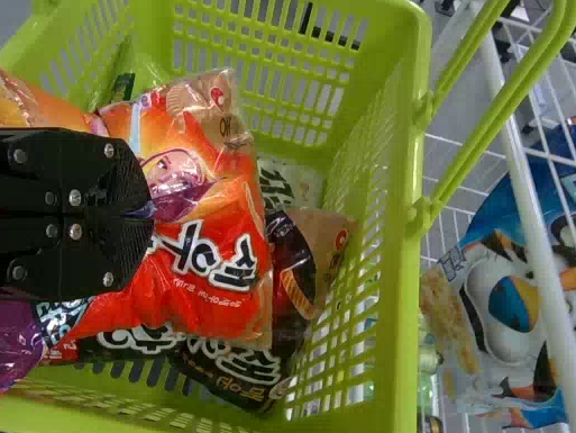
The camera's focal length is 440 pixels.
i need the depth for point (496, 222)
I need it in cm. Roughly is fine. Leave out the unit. 46
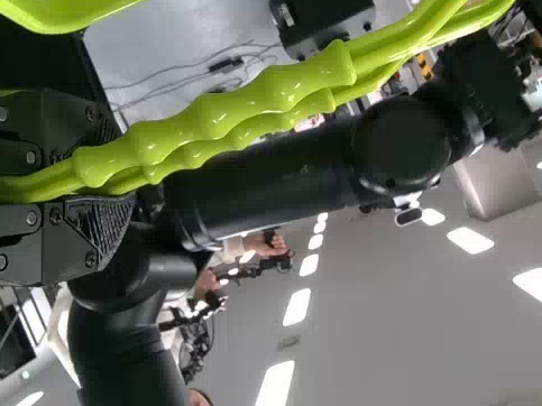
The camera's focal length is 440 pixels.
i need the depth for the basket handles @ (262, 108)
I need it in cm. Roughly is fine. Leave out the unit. 14
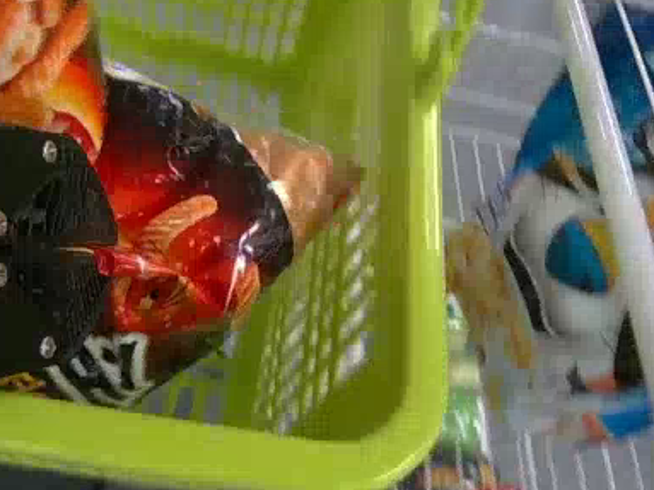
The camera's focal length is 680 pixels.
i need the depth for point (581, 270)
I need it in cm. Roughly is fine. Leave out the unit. 42
